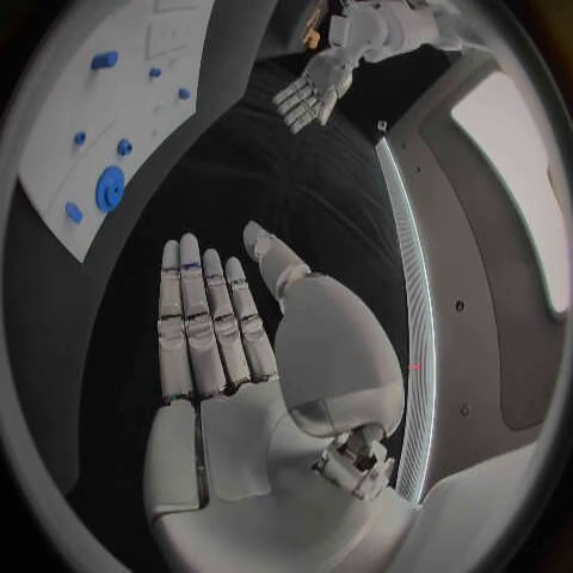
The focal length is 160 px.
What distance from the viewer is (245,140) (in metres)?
0.795

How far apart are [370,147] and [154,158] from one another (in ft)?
7.163

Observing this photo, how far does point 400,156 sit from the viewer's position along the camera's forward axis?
1290 mm

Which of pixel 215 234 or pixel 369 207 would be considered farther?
pixel 369 207

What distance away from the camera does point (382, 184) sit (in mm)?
1319

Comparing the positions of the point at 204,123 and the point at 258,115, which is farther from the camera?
the point at 258,115

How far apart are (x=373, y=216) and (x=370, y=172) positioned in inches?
21.48

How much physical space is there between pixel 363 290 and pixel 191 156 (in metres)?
1.075

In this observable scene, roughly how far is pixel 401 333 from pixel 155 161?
1.348 metres

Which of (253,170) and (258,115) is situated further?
(258,115)

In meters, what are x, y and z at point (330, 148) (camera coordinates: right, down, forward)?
(0.398, -0.905, 1.096)

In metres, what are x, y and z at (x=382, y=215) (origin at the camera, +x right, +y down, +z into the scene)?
(0.842, -0.474, 1.131)

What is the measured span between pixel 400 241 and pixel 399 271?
29.3 centimetres

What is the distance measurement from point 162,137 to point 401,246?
1569 mm

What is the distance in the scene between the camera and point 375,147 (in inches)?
62.51

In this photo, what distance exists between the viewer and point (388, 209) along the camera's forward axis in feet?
3.993

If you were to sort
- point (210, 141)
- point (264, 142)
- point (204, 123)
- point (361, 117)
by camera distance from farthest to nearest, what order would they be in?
point (361, 117), point (264, 142), point (210, 141), point (204, 123)

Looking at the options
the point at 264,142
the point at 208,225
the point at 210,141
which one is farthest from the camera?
the point at 264,142

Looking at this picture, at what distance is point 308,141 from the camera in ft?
3.315

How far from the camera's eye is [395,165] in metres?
1.345

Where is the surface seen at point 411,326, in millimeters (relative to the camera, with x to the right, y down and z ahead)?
(902, 224, 884)

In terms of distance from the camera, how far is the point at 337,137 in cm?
121.1

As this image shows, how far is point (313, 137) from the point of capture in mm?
1053
